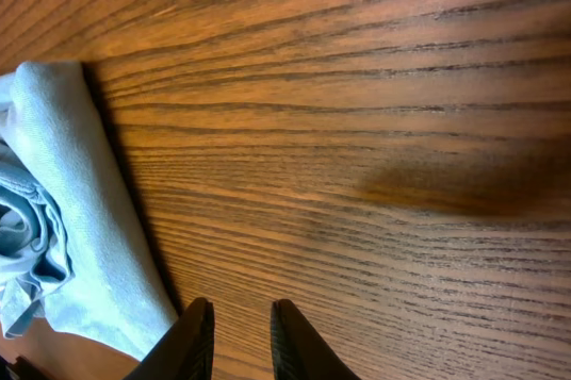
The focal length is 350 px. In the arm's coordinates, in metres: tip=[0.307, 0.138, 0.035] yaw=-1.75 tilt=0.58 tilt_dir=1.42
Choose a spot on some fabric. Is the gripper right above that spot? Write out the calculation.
Fabric: pixel (20, 213)
Going straight down, the gripper lands at: (308, 239)
Gap right in the image ≈ -0.169 m
Gap up in the image ≈ -0.029 m, ignoring height (the point only appears above the landing spot because of the viewpoint)
Image right, in the arm's axes = (cos(yaw), sin(yaw)) = (cos(-1.75), sin(-1.75)) = (-0.178, -0.984)
Image up, in the arm's axes = (-sin(yaw), cos(yaw)) = (0.984, -0.178)
Move = gap right · image right + gap up · image up = -0.169 · (-0.178, -0.984) + (-0.029) · (0.984, -0.178) = (0.002, 0.171) m
New position = tip + move = (0.307, 0.138) + (0.002, 0.171) = (0.309, 0.309) m
Length of the move = √(0.002² + 0.171²) = 0.171 m
Lined up (within 0.02 m)? 0.171 ≥ 0.02, so no
